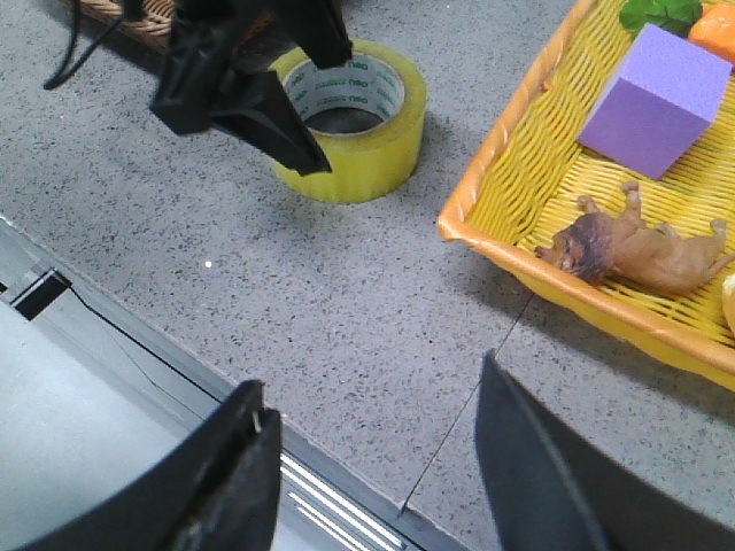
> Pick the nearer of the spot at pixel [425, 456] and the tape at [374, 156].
the spot at pixel [425, 456]
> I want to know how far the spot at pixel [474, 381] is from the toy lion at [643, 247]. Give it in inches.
4.7 inches
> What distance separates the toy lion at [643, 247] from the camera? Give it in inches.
12.4 inches
